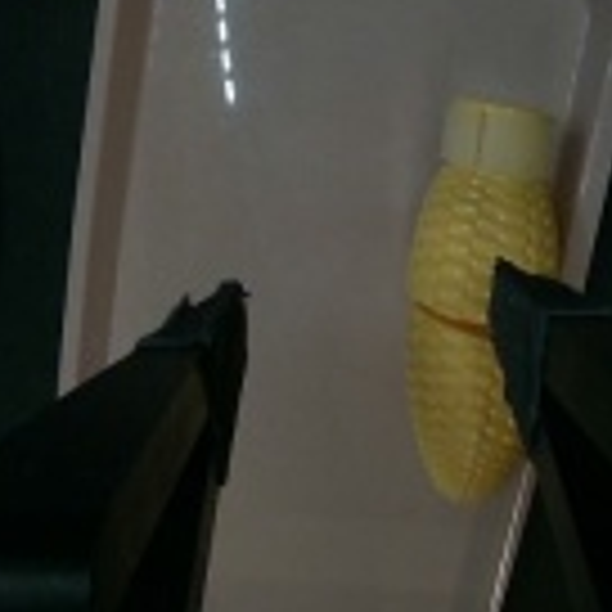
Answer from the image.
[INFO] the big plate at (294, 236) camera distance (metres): 0.212
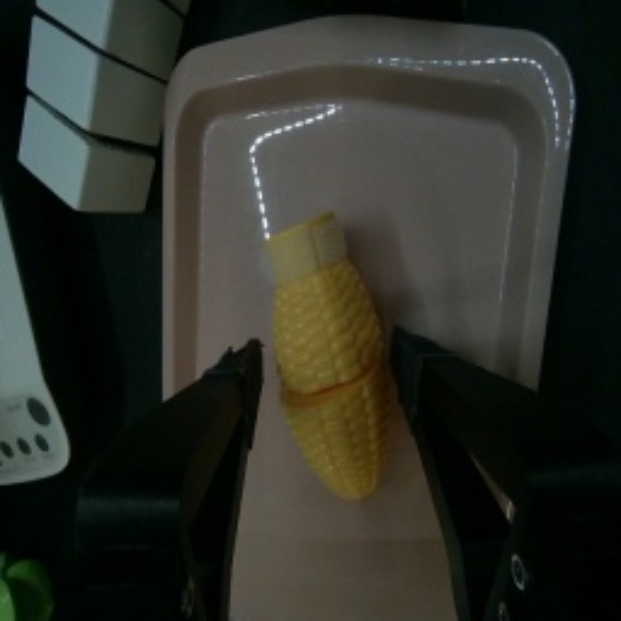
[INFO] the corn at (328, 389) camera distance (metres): 0.124
